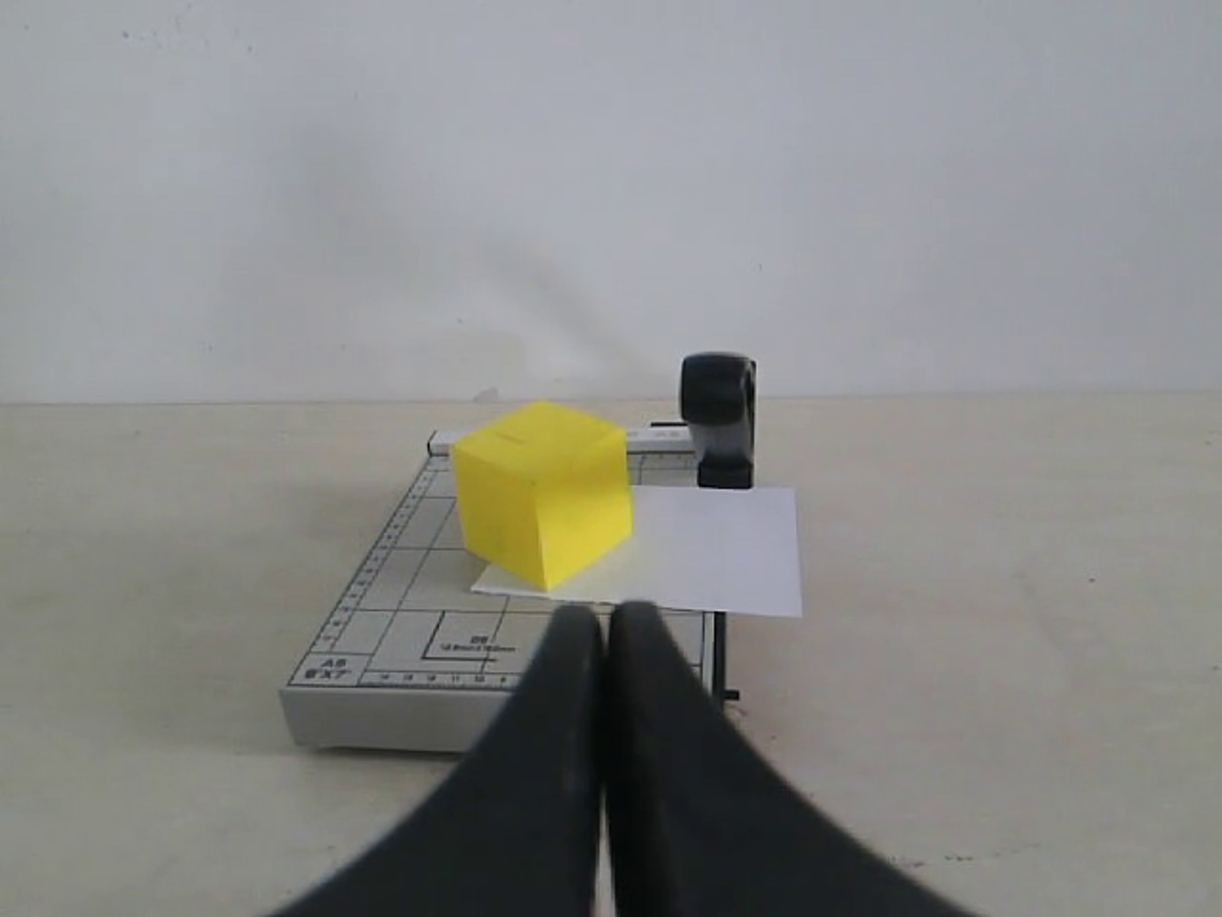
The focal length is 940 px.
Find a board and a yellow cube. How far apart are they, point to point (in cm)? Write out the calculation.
Board: pixel (417, 658), depth ≈ 39.6 cm
Yellow cube: pixel (541, 476), depth ≈ 41.0 cm
Difference across the image ≈ 9.1 cm
Depth difference = 41.0 - 39.6 = 1.4 cm
Total distance = √(difference across the image² + depth difference²) = √(9.1² + 1.4²) = 9.2 cm
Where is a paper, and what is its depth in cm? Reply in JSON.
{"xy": [707, 549], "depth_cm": 45.0}
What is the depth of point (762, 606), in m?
0.41
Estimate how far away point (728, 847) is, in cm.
6.8
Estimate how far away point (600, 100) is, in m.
0.61
